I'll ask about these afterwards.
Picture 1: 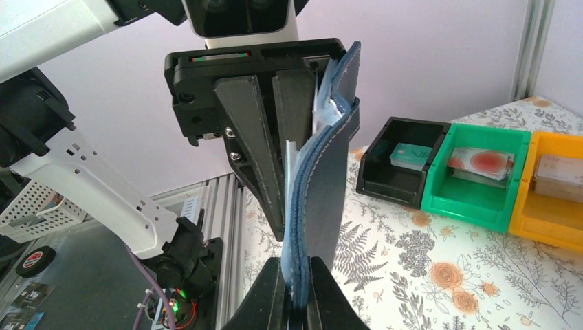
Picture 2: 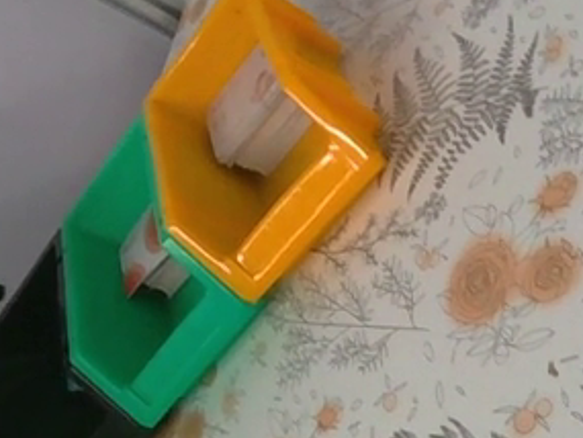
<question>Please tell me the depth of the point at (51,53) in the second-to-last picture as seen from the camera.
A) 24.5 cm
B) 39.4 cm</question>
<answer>A) 24.5 cm</answer>
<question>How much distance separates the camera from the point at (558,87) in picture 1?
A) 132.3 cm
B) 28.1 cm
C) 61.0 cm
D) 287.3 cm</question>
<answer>C) 61.0 cm</answer>
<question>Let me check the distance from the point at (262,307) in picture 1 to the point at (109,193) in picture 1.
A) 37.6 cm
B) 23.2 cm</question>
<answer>A) 37.6 cm</answer>
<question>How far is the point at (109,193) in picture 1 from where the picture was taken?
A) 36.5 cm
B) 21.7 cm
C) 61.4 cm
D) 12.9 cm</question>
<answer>A) 36.5 cm</answer>
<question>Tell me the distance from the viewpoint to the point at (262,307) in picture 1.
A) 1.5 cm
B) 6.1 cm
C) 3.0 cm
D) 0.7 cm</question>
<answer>B) 6.1 cm</answer>
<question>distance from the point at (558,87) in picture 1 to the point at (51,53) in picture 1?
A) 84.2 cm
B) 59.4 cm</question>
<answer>A) 84.2 cm</answer>
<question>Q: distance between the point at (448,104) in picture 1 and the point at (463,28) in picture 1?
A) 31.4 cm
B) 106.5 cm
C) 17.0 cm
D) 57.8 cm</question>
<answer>C) 17.0 cm</answer>
